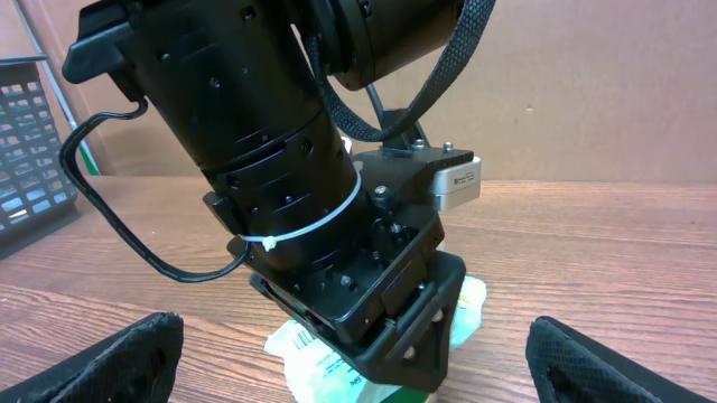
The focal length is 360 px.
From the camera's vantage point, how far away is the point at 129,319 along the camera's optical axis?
39.8 cm

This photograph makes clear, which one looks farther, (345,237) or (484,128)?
(484,128)

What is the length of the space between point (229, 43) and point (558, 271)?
393mm

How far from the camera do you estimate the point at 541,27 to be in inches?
19.39

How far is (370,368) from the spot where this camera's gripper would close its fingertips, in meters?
0.052

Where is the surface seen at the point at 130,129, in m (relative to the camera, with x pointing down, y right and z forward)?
(-0.170, -0.539, 0.865)

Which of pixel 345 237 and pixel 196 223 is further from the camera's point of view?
pixel 196 223

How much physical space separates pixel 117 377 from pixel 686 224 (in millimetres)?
564

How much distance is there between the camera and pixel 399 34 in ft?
0.402

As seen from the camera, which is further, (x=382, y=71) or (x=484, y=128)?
(x=484, y=128)

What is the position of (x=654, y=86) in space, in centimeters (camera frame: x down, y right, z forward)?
(-15.1, 39.9, 47.9)

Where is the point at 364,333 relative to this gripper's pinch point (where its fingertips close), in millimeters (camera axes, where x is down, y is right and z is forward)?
(16, 4, 45)

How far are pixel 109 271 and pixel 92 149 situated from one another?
627 mm

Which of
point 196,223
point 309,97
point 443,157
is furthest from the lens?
point 196,223

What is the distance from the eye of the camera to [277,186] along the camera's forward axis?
129 millimetres

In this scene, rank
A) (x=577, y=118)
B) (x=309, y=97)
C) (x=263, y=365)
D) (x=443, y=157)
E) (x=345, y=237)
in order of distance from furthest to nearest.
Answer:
(x=577, y=118), (x=263, y=365), (x=443, y=157), (x=345, y=237), (x=309, y=97)

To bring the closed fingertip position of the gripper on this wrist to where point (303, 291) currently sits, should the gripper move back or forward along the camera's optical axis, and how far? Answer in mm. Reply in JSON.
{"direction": "forward", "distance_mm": 52}

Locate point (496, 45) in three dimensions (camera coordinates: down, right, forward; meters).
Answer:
(-0.222, 0.204, 0.520)

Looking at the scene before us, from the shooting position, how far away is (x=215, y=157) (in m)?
0.122

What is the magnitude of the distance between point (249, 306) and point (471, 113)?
1.408 feet

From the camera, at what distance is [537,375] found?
9.0 cm

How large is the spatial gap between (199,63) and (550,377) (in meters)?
0.125

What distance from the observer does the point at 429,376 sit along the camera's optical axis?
0.186m

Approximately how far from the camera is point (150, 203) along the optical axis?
0.706 m

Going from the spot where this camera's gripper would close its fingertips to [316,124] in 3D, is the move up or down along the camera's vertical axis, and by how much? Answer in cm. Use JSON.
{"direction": "up", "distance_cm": 6.2}

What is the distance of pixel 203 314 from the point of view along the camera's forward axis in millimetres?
392

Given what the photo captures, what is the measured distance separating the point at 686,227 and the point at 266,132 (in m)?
0.517
